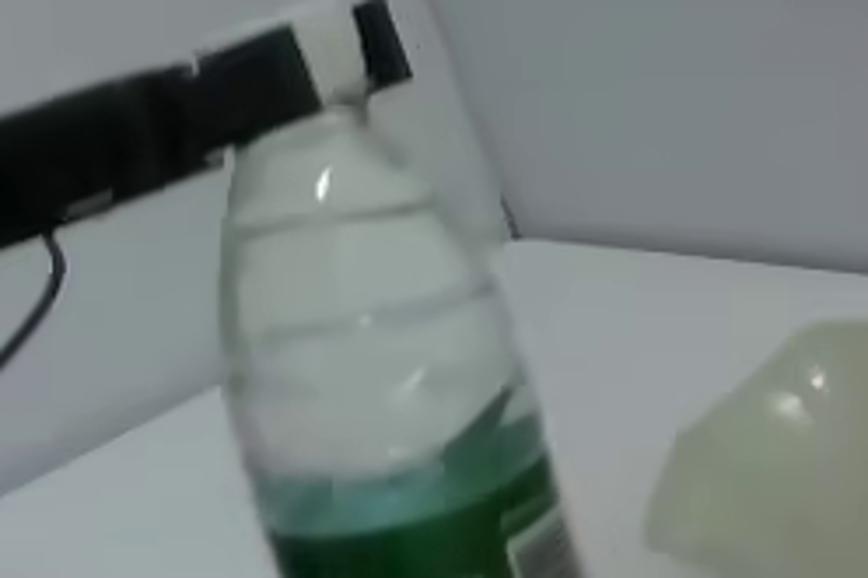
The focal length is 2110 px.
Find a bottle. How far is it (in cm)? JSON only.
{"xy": [379, 394], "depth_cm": 41.9}
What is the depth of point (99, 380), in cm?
99.0
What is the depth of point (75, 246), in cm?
98.3
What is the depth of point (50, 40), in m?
0.973
